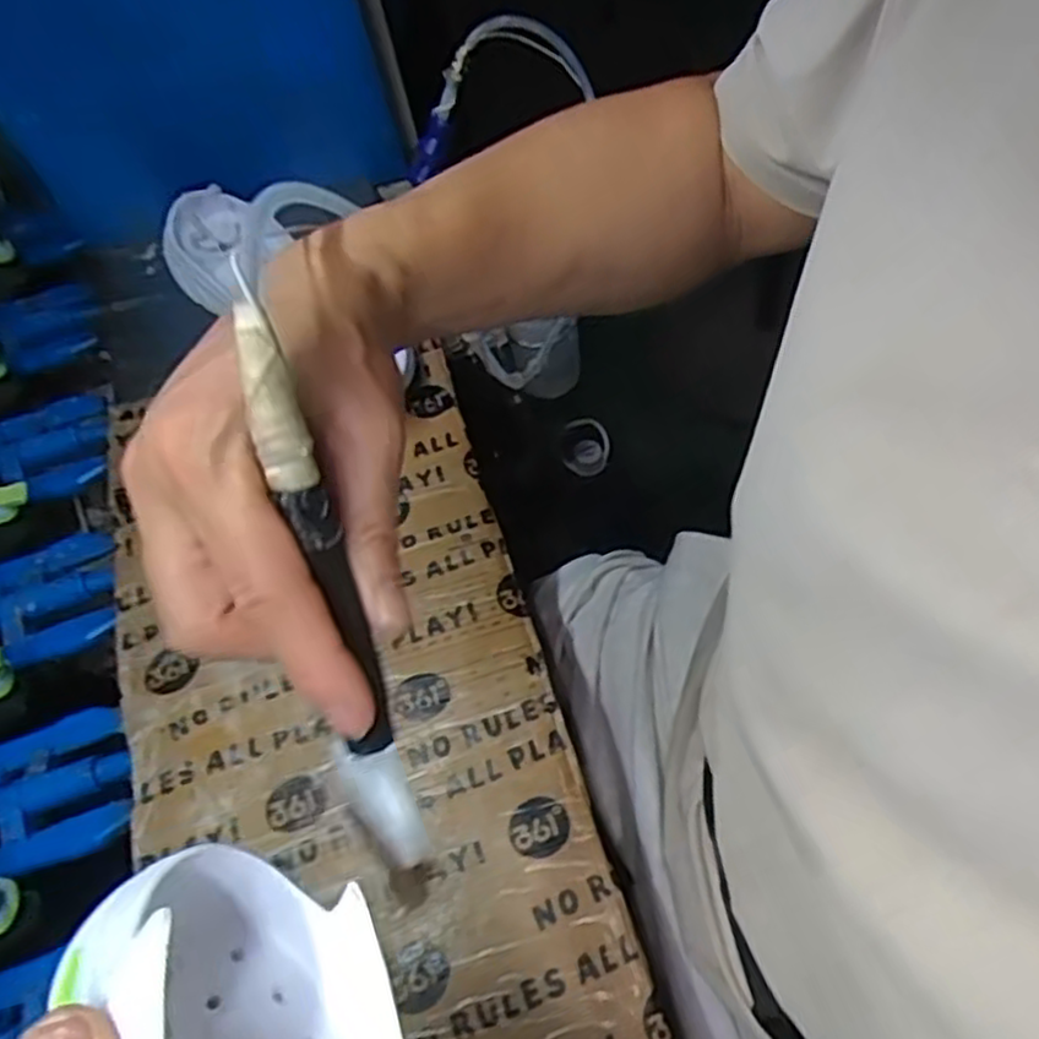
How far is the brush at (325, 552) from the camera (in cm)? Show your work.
Opposite edges: (230, 254), (408, 899)
True size across the line of sight: about 19.2 cm
Size in the image = sqrt((408 - 230)^2 + (899 - 254)^2) = 669 px
Focal length: about 850 px
Depth = focal length * true size / size in the image = 850 * 19.2 / 669 = 24.4 cm
